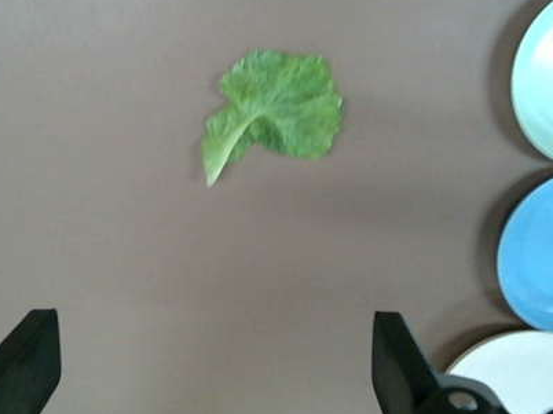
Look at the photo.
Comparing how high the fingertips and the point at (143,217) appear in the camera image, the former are lower.
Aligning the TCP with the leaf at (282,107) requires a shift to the right.
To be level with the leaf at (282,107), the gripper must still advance 39.9 centimetres.
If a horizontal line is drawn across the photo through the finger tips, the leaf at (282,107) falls above it.
